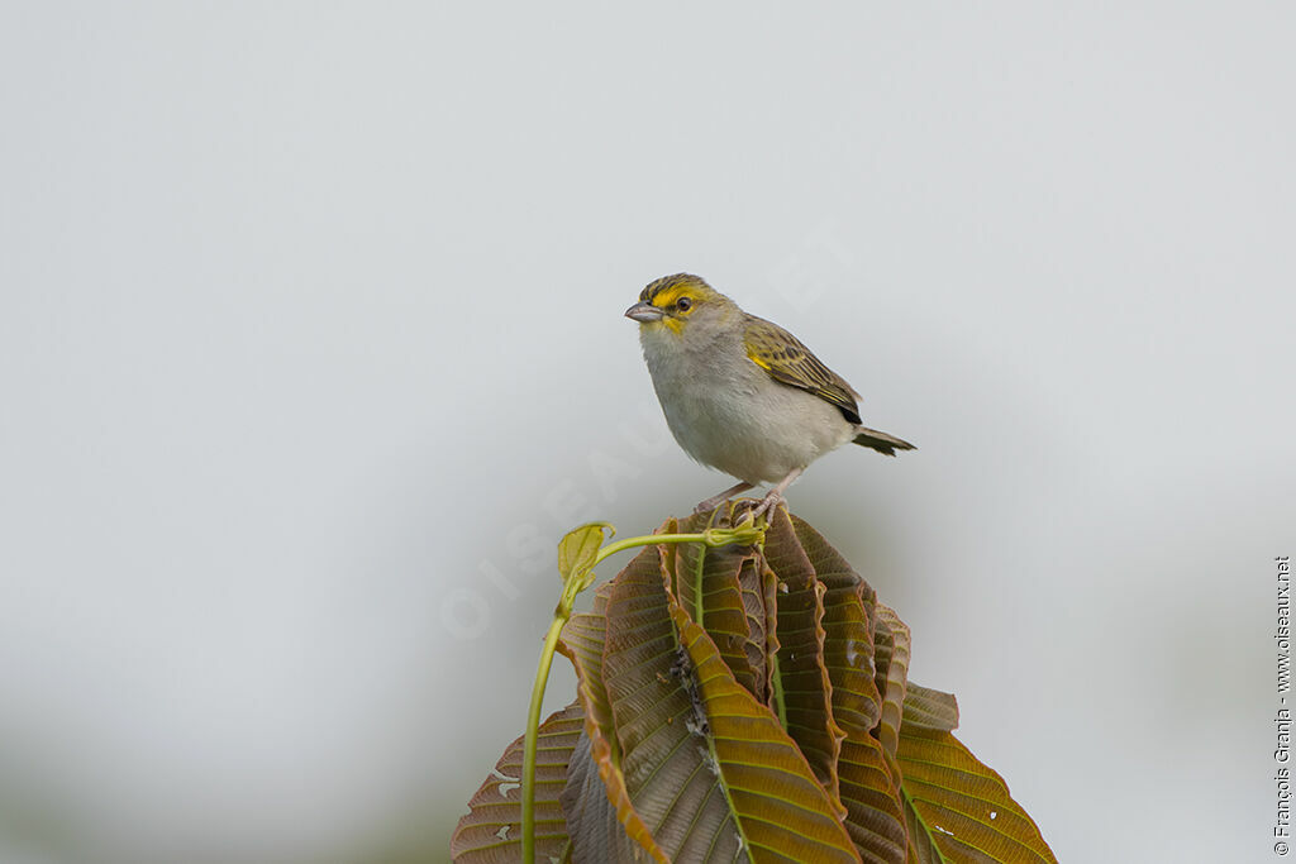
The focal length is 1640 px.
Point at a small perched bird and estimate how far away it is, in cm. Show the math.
Position in the image: (743, 390)
Endpoints: (639, 302), (894, 454)
Apparent size = √((894 − 639)² + (454 − 302)²) = 297 px
Actual size ≈ 10.8 cm
Distance = focal length × actual size ÷ apparent size = 1640 × 10.8 ÷ 297 = 59.6 cm
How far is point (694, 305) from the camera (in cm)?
60.7
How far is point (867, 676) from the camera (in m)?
0.416
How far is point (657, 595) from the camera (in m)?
0.418
